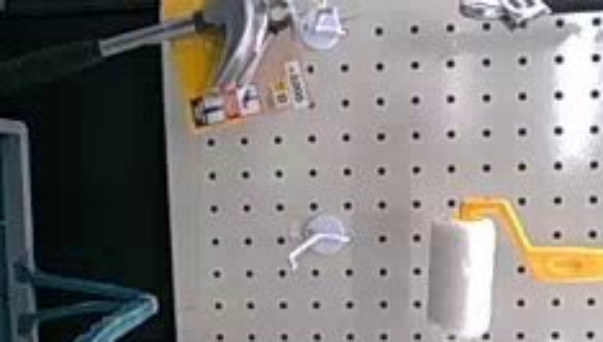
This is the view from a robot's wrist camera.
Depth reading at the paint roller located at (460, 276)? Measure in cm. 41.2
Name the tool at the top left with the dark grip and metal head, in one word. Hammer
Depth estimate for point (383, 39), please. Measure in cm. 49.8
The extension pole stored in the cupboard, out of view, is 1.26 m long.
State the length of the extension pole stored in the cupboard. 1.26 m
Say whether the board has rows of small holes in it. Yes, the board is covered in rows of small dark holes.
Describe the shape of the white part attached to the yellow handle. It is a cylinder.
